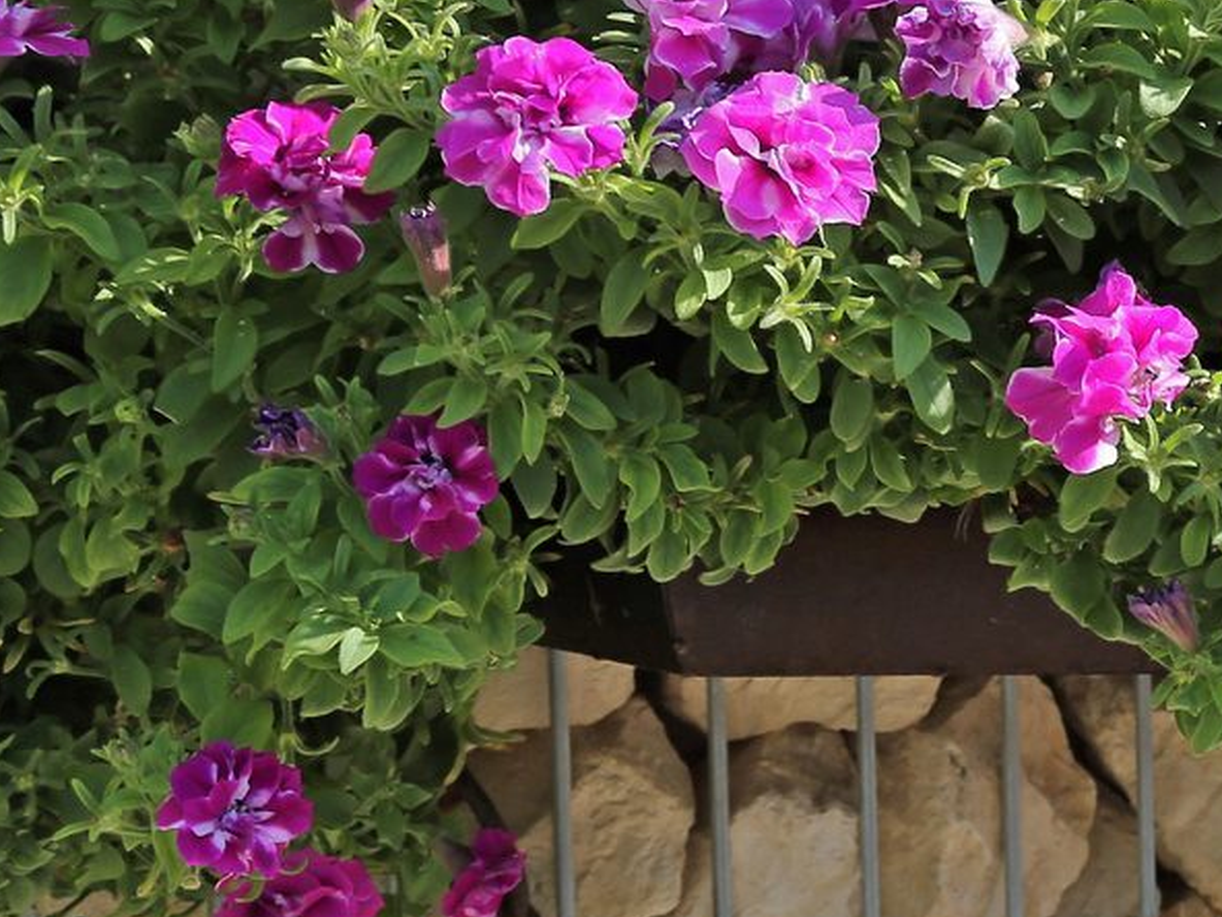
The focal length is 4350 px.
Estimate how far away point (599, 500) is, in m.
1.169
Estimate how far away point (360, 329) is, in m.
1.188
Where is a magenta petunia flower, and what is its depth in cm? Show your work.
Position in the image: (1101, 368)
Endpoints: (1041, 440), (1156, 302)
Apparent size = √((1156 - 1041)² + (440 - 302)²) = 180 px
Actual size ≈ 4.9 cm
Distance from the camera = focal length × actual size / apparent size = 4350 × 4.9 / 180 = 118.4 cm
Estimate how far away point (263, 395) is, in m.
1.203
